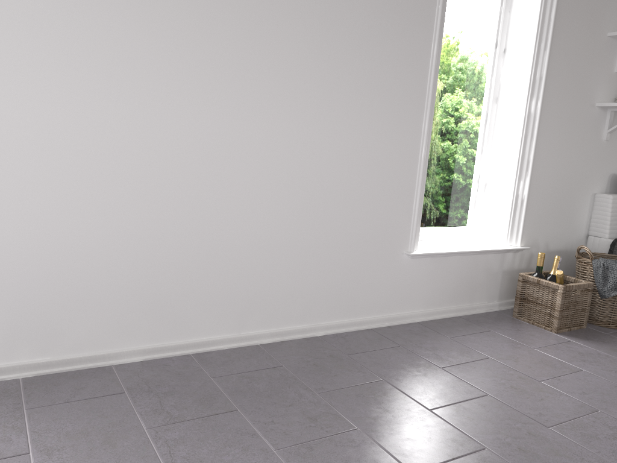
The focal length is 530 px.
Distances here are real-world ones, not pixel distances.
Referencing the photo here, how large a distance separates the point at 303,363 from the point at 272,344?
0.22 m

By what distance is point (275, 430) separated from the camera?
1651 millimetres

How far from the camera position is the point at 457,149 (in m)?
3.11

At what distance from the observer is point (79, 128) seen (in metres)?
1.81

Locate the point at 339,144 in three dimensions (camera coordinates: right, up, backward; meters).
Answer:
(0.14, 0.38, -2.36)

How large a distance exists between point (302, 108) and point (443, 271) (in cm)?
121

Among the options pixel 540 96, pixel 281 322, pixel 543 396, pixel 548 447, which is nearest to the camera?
pixel 548 447

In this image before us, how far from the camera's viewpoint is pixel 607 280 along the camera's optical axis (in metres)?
2.88

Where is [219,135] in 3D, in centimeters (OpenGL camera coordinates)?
(-34, 37, -207)

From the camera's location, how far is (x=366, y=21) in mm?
2313

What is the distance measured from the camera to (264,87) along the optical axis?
83.9 inches

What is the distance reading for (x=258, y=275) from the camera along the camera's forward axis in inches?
89.6

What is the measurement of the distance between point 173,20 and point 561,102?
2.28 metres

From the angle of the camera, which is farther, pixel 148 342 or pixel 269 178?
pixel 269 178

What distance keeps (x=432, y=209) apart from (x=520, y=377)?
1165 mm

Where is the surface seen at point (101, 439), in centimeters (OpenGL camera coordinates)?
(-59, -59, -153)

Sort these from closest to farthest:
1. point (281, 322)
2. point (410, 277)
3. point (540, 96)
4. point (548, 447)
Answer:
point (548, 447) < point (281, 322) < point (410, 277) < point (540, 96)

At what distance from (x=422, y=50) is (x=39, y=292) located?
192 cm

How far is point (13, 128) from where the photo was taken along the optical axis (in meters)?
1.71

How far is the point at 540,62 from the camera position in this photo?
295cm

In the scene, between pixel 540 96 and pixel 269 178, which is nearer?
pixel 269 178

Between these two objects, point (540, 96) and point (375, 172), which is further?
point (540, 96)

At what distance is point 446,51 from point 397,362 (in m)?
1.72
